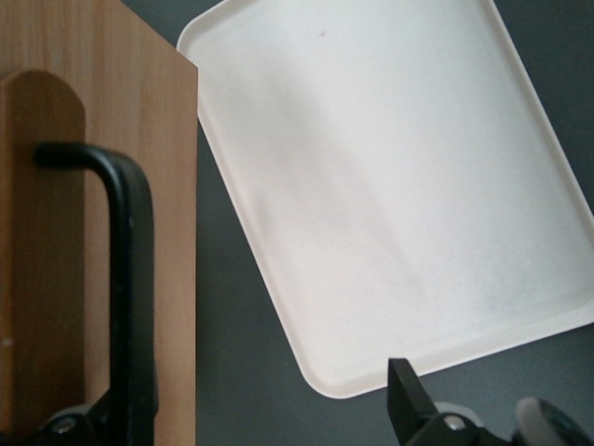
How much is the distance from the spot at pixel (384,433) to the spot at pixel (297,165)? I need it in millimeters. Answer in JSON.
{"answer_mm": 260}
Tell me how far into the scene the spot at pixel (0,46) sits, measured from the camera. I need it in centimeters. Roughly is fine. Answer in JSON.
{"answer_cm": 11}
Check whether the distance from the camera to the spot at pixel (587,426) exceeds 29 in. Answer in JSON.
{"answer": false}
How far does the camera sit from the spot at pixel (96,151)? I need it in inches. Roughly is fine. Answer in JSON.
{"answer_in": 4}
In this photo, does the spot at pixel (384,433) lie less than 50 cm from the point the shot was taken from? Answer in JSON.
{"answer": true}
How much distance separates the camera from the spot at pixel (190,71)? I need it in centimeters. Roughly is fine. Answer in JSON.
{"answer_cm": 21}
